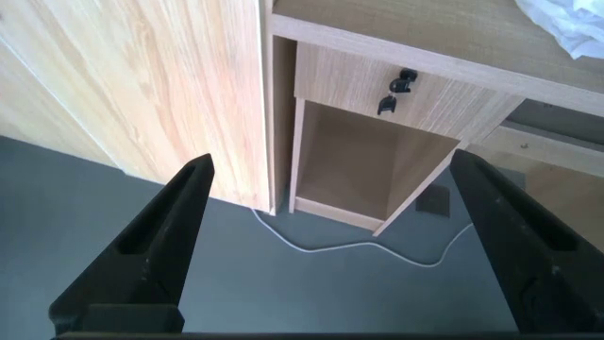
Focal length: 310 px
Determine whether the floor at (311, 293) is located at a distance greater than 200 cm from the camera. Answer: No
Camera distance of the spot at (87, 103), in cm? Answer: 60.0 cm.
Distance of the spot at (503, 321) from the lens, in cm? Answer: I'd estimate 87.1 cm.
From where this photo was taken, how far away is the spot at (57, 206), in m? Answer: 0.947 m from the camera.
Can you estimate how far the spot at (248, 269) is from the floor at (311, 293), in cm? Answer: Roughly 19.1 cm in a straight line.
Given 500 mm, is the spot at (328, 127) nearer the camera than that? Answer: No
